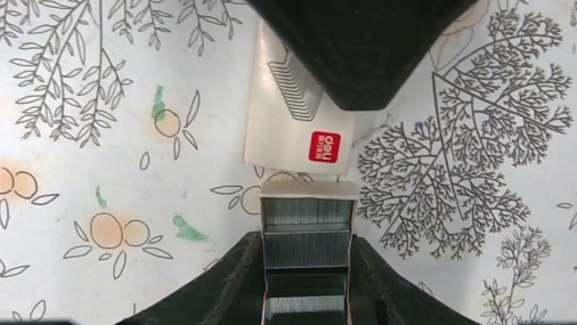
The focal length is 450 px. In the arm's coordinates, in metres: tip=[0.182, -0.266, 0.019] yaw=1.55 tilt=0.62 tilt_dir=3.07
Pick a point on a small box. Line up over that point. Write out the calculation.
Small box: pixel (299, 130)
Where the gripper would land: (307, 245)
Offset right in the image: about -0.002 m
Offset up in the image: about 0.040 m
Image right, in the arm's axes = (cos(yaw), sin(yaw)) = (cos(1.55), sin(1.55)) = (0.021, 1.000)
Image up, in the arm's axes = (-sin(yaw), cos(yaw)) = (-1.000, 0.021)
Move = offset right * image right + offset up * image up = -0.002 * (0.021, 1.000) + 0.040 * (-1.000, 0.021) = (-0.040, -0.001) m
Goal = tip + move = (0.182, -0.266) + (-0.040, -0.001) = (0.142, -0.267) m
Distance to move = sqrt((-0.040)^2 + (-0.001)^2) = 0.040 m
Lined up before moving (within 0.02 m)? 0.040 >= 0.02, so no
